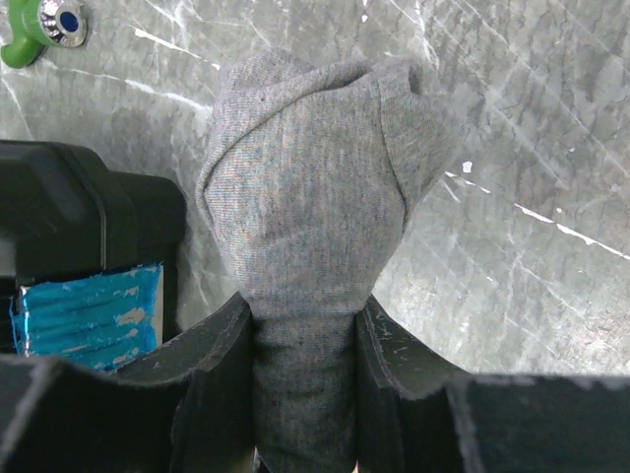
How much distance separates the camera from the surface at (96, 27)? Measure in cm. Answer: Approximately 36.6 cm.
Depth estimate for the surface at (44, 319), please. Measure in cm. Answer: Approximately 21.3 cm.
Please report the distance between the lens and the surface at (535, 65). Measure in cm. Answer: Approximately 25.0 cm.
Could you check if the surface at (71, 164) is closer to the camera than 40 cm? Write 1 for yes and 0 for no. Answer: 1
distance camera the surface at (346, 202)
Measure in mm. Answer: Approximately 102 mm.
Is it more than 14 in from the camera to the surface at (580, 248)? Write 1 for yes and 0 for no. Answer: 0
